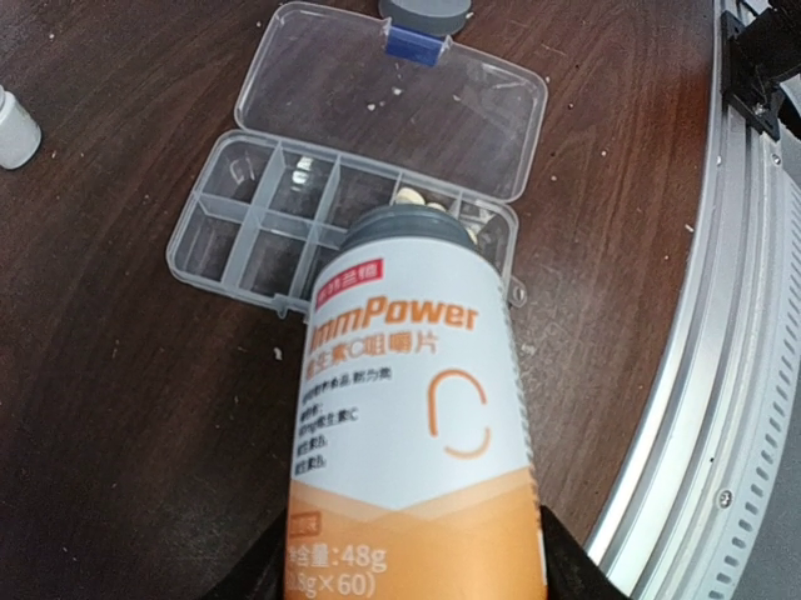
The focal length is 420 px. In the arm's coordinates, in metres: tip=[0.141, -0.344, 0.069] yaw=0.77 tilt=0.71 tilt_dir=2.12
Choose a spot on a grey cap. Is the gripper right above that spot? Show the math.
Grey cap: at (434, 18)
Going straight down, the gripper lands at: (416, 531)
Offset right in the image: about 0.014 m
Offset up in the image: about 0.227 m
Image right, in the arm's axes = (cos(yaw), sin(yaw)) = (cos(0.77), sin(0.77)) = (0.718, 0.696)
Image up, in the arm's axes = (-sin(yaw), cos(yaw)) = (-0.696, 0.718)
Move = offset right * image right + offset up * image up = 0.014 * (0.718, 0.696) + 0.227 * (-0.696, 0.718) = (-0.148, 0.173) m
Goal = tip + move = (0.141, -0.344) + (-0.148, 0.173) = (-0.007, -0.171) m
Length of the move = sqrt((-0.148)^2 + 0.173^2) = 0.228 m
Lined up (within 0.02 m)? 0.228 >= 0.02, so no
